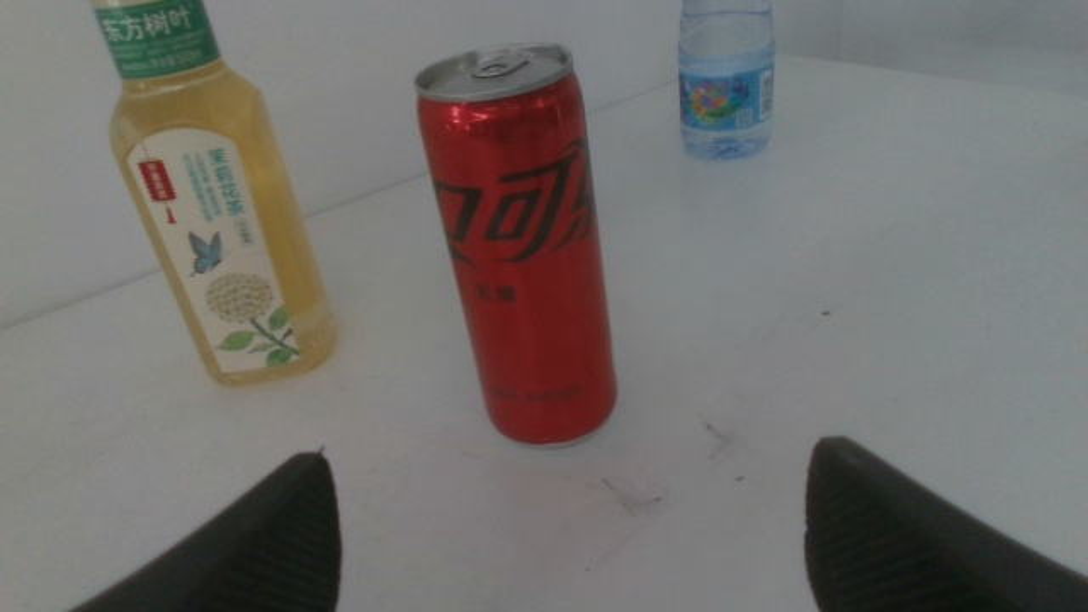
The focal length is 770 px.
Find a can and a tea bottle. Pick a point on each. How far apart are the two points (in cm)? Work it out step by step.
Can: pixel (517, 247), depth ≈ 25.5 cm
Tea bottle: pixel (215, 203), depth ≈ 32.3 cm
Difference across the image ≈ 13.2 cm
Depth difference = 32.3 - 25.5 = 6.8 cm
Straight-line distance = √(difference across the image² + depth difference²) = √(13.2² + 6.8²) = 14.8 cm
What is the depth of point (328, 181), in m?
0.558
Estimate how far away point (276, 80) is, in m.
0.509
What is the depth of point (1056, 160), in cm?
47.9
